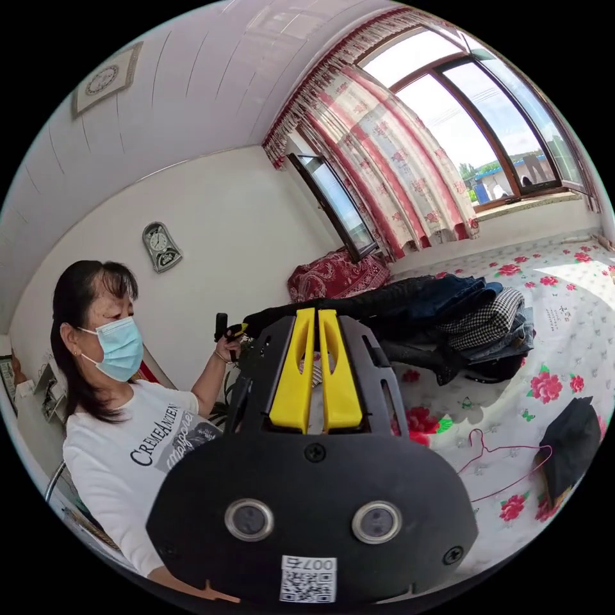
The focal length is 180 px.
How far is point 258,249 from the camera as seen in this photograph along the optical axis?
72.26 inches

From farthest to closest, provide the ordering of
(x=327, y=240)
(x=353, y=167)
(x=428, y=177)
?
(x=327, y=240), (x=353, y=167), (x=428, y=177)

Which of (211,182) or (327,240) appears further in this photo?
(327,240)

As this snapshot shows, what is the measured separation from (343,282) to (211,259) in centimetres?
132.2

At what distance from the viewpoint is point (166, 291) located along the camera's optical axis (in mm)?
1365

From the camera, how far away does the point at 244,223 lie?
176.4 cm

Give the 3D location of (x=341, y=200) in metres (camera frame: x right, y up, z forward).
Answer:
(0.387, 1.410, 1.906)

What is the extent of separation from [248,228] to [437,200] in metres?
1.92

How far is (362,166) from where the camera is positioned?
1434 millimetres

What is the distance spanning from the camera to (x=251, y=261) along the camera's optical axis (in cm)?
179.0

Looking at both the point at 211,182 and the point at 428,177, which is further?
the point at 211,182

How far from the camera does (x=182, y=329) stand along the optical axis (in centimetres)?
142.4

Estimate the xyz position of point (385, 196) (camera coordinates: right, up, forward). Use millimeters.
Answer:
(770, 1204, 1478)

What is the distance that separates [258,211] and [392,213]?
1477 millimetres

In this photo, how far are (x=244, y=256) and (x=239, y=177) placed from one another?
43.48 inches

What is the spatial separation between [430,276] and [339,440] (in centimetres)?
92.0

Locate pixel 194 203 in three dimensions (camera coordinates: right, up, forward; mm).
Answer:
(-1240, 1219, 1486)

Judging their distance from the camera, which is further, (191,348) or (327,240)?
(327,240)

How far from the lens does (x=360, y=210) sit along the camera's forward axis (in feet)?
5.61

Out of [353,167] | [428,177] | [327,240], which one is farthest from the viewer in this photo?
[327,240]

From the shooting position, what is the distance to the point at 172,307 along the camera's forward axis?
139.0cm

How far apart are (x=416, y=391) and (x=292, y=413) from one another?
0.82 m

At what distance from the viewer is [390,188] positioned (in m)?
1.38
